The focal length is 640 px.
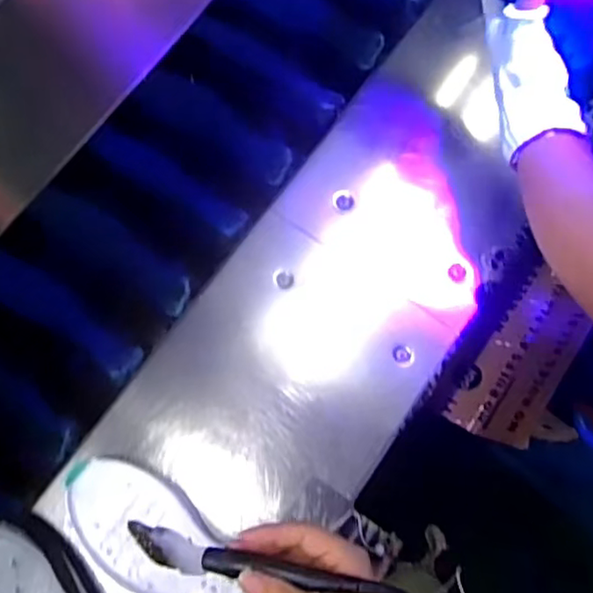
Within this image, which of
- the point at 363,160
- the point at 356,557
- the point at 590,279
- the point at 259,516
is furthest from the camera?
the point at 363,160

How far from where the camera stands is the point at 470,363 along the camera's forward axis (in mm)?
704

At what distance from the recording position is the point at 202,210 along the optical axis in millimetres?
676

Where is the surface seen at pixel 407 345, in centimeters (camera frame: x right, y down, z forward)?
(10.5, 4.7, 60.6)

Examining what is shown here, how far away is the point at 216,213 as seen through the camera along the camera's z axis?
0.678 metres

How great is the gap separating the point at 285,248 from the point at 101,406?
0.229 metres

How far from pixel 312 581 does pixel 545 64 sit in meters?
0.419

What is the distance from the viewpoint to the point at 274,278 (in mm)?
617

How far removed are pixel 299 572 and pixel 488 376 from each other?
0.396m

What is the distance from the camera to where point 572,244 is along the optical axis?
484 millimetres

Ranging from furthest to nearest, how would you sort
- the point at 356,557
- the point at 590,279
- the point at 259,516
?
the point at 259,516 > the point at 590,279 > the point at 356,557

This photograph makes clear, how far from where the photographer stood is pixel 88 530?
1.662 feet

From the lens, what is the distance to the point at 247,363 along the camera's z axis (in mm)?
593

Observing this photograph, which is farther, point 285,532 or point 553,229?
point 553,229

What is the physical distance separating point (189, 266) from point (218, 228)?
5.1 cm

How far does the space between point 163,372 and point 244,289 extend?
0.108 m

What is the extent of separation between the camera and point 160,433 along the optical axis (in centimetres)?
55.9

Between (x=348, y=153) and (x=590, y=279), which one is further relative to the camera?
(x=348, y=153)

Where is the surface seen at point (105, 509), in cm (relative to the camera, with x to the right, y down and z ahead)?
(-15.5, 17.4, 51.6)

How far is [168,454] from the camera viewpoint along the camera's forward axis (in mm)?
552

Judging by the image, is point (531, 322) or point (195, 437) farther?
point (531, 322)

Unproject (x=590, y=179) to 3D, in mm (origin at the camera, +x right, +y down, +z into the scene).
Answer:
(222, -88, 483)

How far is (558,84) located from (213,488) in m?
0.437
